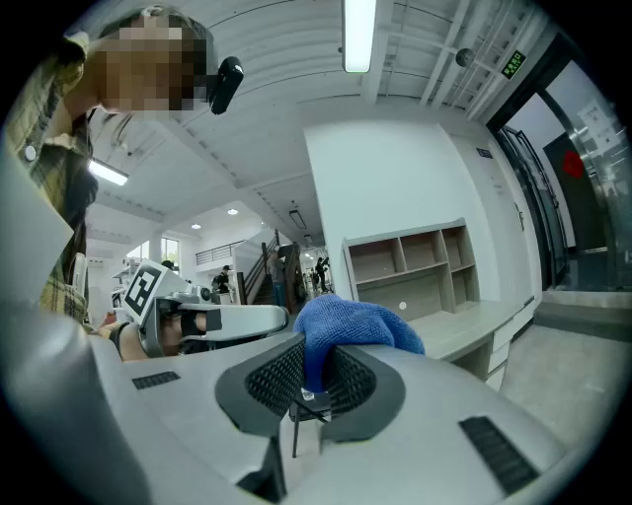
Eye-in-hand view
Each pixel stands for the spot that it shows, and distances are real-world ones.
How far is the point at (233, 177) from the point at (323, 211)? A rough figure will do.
2.0 m
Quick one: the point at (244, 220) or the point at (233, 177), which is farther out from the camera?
The point at (244, 220)
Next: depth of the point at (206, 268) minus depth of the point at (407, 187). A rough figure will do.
3.1 m
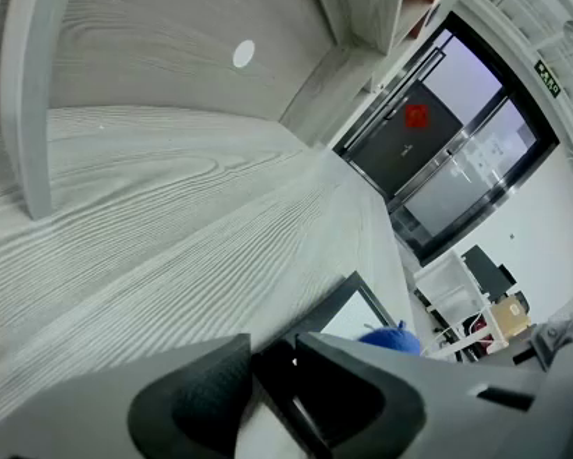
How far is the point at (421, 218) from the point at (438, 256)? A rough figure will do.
0.5 m
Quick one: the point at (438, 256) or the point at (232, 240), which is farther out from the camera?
The point at (438, 256)
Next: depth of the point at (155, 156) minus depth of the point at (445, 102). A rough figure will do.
-1.7 m
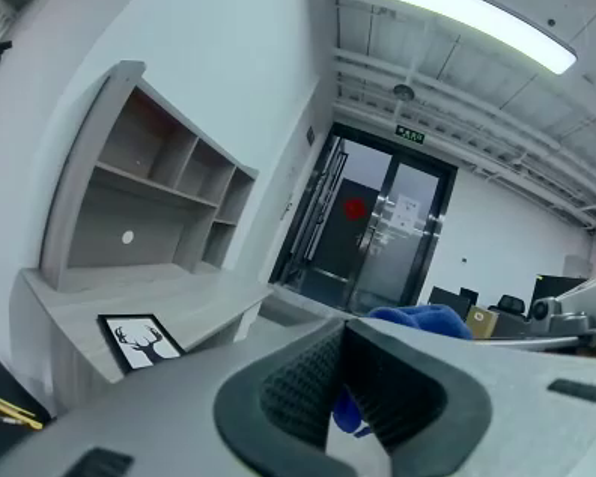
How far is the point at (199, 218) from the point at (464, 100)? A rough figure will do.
2.4 m
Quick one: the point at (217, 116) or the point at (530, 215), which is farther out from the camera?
The point at (530, 215)
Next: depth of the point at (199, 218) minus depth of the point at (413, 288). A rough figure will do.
-1.7 m
